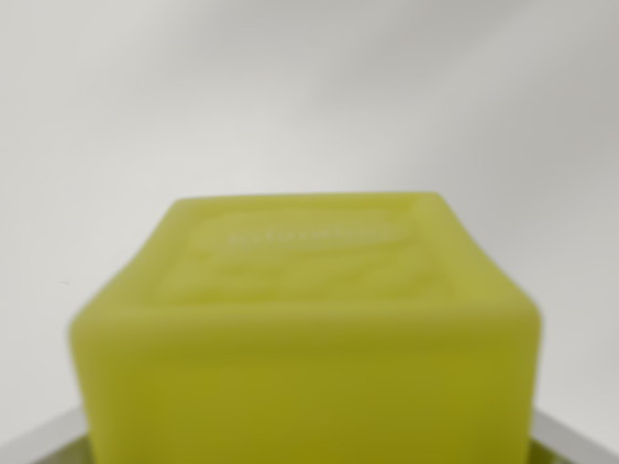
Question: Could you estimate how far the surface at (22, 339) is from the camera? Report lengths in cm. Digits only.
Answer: 41.3

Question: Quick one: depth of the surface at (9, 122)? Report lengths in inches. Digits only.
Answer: 14.3

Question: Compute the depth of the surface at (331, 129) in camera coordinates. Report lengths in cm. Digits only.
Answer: 35.9

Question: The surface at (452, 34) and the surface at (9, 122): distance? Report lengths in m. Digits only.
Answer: 0.286

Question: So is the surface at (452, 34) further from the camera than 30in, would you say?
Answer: No

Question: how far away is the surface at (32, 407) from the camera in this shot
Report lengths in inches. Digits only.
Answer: 17.0

